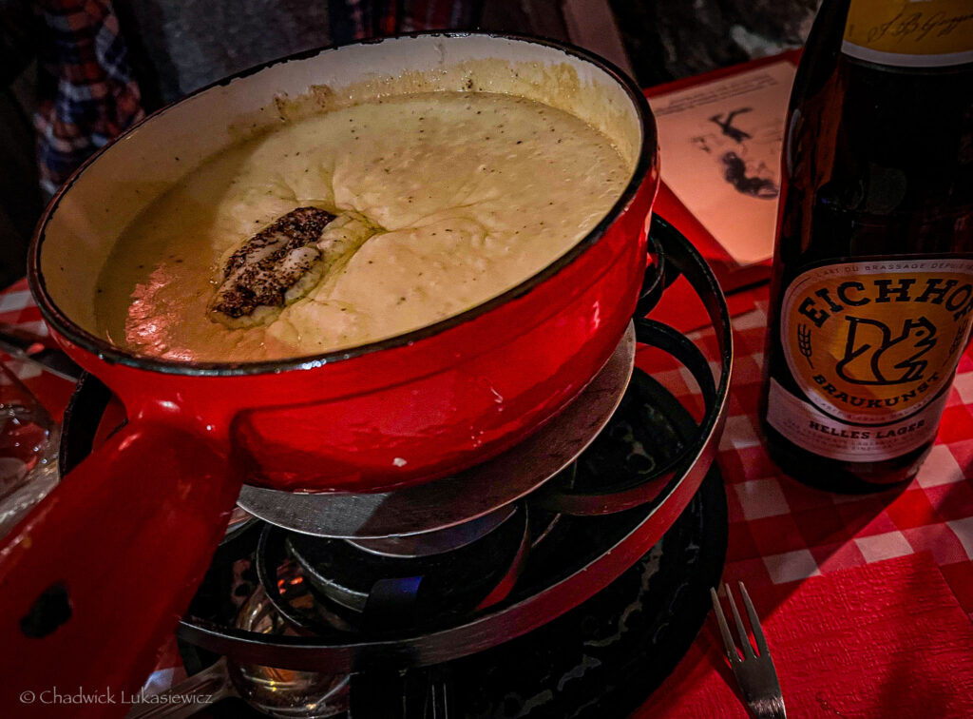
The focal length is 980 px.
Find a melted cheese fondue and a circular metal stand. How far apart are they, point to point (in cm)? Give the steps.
Melted cheese fondue: pixel (383, 236), depth: about 34.4 cm
Circular metal stand: pixel (462, 485), depth: about 32.9 cm
Difference in the image plane: about 9.0 cm
Depth difference = 34.4 - 32.9 = 1.5 cm
Straight-line distance = sqrt(difference in the image plane^2 + depth difference^2) = sqrt(9.0^2 + 1.5^2) = 9.1 cm
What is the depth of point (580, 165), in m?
0.36
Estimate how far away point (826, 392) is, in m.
0.37
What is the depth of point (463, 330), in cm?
25.3
